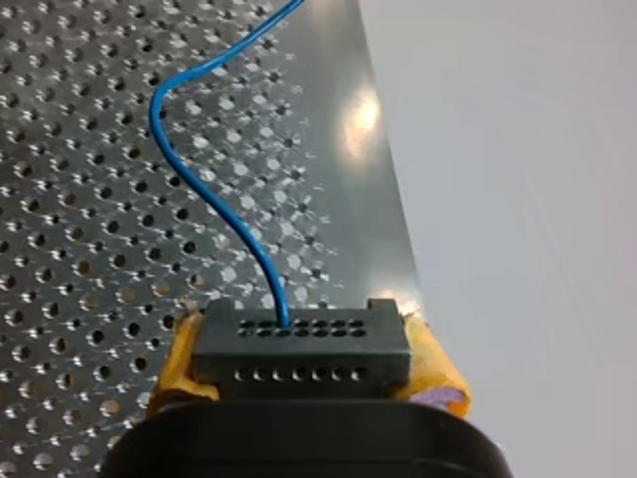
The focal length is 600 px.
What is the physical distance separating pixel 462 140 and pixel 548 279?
0.344ft

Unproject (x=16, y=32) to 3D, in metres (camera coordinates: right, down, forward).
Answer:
(-0.172, -0.117, 0.339)

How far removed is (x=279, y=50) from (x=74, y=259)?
0.17 m

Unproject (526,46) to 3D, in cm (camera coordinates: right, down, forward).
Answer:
(13.5, -12.5, 40.2)

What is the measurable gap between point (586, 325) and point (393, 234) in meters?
0.14

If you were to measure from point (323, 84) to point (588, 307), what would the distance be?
0.22m

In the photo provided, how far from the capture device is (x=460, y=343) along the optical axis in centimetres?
37.8

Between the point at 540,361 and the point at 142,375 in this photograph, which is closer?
the point at 142,375

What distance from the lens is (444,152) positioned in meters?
0.38

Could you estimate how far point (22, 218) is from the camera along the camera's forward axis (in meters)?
0.33

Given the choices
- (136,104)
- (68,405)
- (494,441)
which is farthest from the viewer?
(494,441)

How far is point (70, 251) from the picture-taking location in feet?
1.09

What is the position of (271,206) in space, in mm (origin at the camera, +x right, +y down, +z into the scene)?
(-28, -19, 354)

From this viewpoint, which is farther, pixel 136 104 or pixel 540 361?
pixel 540 361

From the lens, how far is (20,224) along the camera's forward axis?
13.10 inches

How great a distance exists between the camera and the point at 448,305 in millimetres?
377

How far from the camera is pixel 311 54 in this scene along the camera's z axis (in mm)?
368

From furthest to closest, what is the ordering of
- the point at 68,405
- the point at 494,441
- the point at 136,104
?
the point at 494,441
the point at 136,104
the point at 68,405

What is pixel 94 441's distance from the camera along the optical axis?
0.33 meters

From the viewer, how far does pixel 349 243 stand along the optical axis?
0.36 meters

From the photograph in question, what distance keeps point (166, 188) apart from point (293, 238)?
0.261 feet

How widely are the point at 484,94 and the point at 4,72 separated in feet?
0.95
